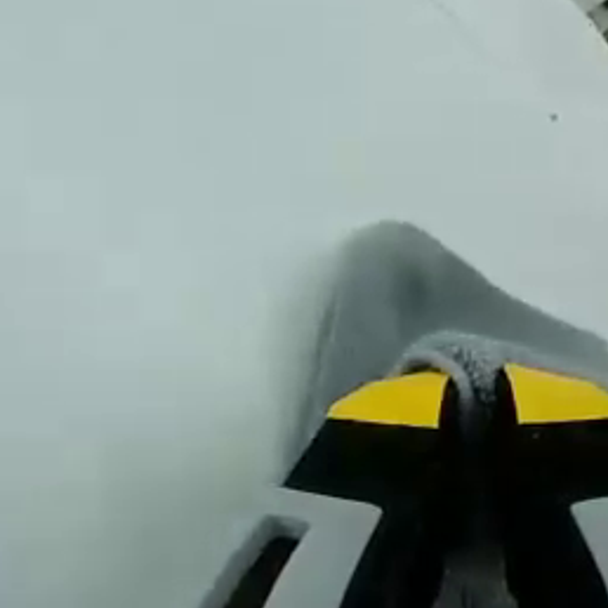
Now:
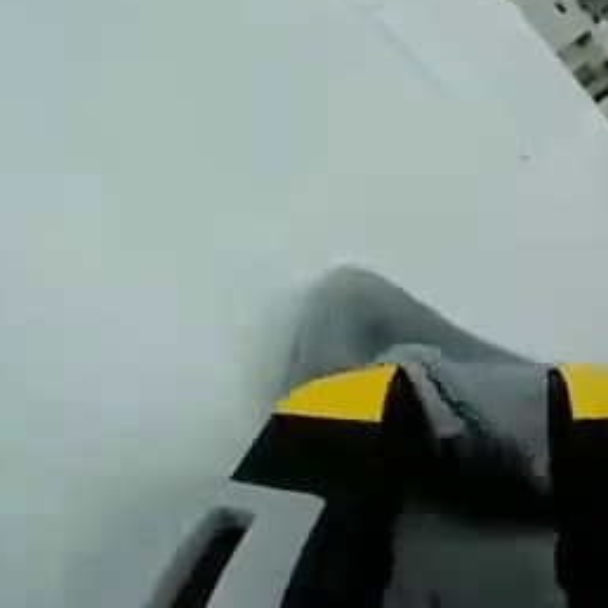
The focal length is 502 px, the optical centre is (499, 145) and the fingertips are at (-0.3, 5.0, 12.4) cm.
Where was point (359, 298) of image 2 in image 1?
[397, 254]
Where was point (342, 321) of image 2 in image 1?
[382, 282]
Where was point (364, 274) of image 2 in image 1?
[394, 224]
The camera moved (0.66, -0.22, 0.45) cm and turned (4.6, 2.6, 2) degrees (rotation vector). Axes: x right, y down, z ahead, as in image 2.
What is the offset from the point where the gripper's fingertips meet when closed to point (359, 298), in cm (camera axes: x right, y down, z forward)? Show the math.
Same point in image 1: (397, 254)
Lens distortion: too large to triangulate
Depth by eye ≈ 19.6 cm
Right of the camera ≈ -5.8 cm
Down from the camera ≈ 6.3 cm
Offset = (right, down, depth) - fingertips = (-5.8, 6.3, 19.6) - (-0.3, 5.0, 12.4) = (-5.5, 1.3, 7.2) cm
If I closed now, would that point be between the fingertips? no
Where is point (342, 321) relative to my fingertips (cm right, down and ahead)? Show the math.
Same point in image 1: (382, 282)
Lens distortion: too large to triangulate
Depth by eye ≈ 18.3 cm
Right of the camera ≈ -6.2 cm
Down from the camera ≈ 6.9 cm
Offset = (right, down, depth) - fingertips = (-6.2, 6.9, 18.3) - (-0.3, 5.0, 12.4) = (-5.9, 1.9, 5.9) cm
If I closed now, would that point be between the fingertips? no
